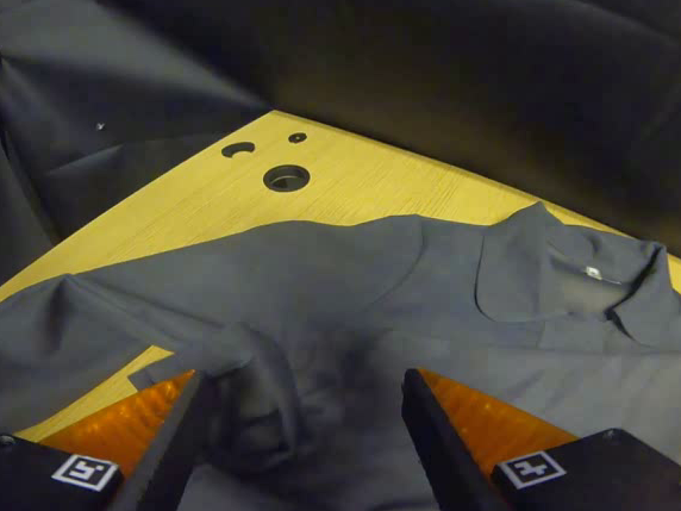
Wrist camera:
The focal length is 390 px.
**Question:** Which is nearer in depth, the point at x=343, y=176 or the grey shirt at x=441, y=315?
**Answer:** grey shirt at x=441, y=315

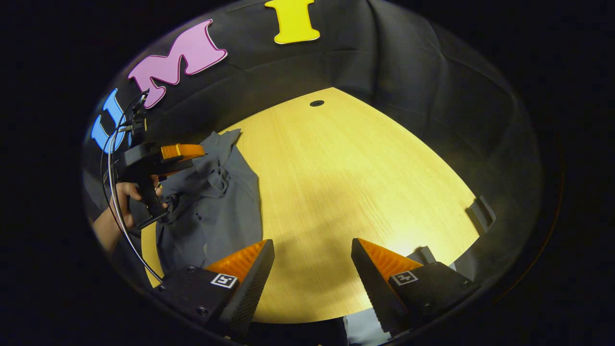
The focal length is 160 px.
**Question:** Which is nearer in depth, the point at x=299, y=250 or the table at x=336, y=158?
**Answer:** point at x=299, y=250

